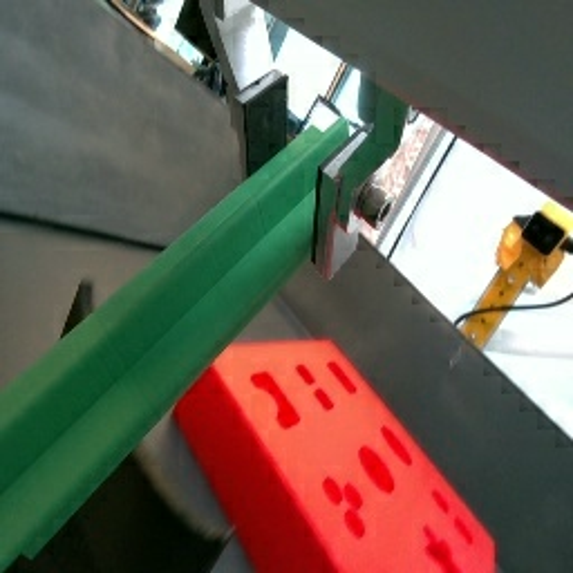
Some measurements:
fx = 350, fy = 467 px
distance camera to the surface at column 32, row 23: 0.33 m
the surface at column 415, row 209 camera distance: 0.61 m
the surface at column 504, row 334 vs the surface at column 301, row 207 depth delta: 0.41 m
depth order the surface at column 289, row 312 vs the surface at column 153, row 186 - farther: The surface at column 289, row 312
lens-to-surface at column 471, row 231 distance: 0.61 m
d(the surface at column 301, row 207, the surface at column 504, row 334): 0.54 m
